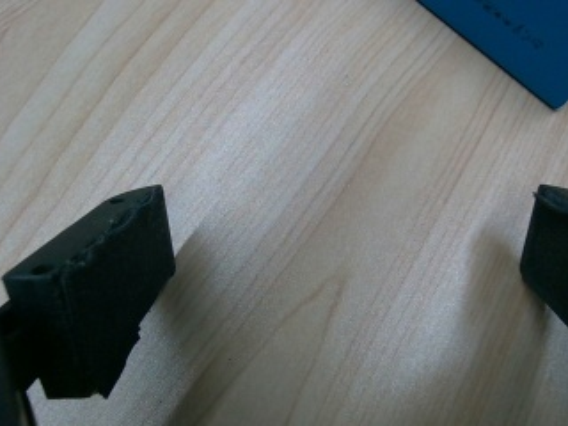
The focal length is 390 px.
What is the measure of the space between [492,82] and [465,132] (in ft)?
0.070

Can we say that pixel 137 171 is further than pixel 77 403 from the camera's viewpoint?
Yes

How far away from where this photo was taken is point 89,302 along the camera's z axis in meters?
0.063

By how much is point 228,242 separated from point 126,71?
0.066 metres

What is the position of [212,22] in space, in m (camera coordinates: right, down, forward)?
(-0.024, -0.064, 0.131)

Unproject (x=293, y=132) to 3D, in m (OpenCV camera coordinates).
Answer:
(0.003, -0.024, 0.113)

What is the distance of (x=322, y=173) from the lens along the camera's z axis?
0.108 meters

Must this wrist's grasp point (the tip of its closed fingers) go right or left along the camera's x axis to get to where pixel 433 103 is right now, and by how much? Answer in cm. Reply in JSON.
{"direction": "right", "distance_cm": 2.5}

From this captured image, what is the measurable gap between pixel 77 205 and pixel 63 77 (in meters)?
0.045

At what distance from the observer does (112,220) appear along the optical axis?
0.073m

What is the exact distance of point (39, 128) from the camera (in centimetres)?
12.0

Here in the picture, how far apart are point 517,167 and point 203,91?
3.75 inches

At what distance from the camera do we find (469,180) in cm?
10.3

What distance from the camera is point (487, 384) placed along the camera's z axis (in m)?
0.084

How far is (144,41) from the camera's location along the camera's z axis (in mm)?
129

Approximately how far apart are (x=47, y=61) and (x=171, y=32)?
4.0cm

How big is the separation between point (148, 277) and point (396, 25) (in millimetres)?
109

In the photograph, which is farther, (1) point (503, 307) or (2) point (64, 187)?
(2) point (64, 187)

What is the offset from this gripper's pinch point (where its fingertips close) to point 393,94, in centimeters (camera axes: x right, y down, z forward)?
(1.3, -3.8, 0.5)

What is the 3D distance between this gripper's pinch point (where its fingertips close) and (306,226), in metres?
0.016

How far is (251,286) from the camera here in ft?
0.321

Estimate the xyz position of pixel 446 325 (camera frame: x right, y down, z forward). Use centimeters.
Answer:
(3.9, 2.7, 9.0)

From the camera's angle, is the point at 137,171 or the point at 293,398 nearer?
the point at 293,398

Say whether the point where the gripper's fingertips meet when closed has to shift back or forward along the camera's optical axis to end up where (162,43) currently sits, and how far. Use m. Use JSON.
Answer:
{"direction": "forward", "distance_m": 0.018}

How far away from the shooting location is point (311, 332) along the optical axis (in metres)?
0.092
